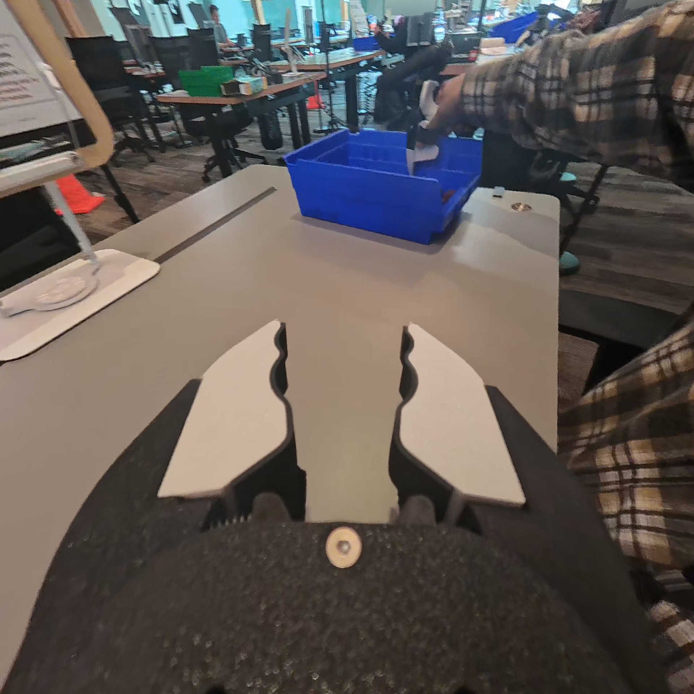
From the camera's point of view, is the spot at pixel column 164, row 421 more than 0.2 m away? no
in the picture how much farther away the spot at pixel column 129, row 279 is than the spot at pixel column 320, row 349
Measure in m. 0.111 m
Let me know how far beyond the spot at pixel column 631, row 488 the spot at pixel column 308, row 110 sits along the viewing direction. Measure in m. 4.390 m
depth from camera for the spot at pixel column 229, row 99
Measure in m. 1.844 m
Please compute the straight-line distance between the spot at pixel column 229, row 99 and the spot at pixel column 320, row 349. Measure in m. 2.289 m
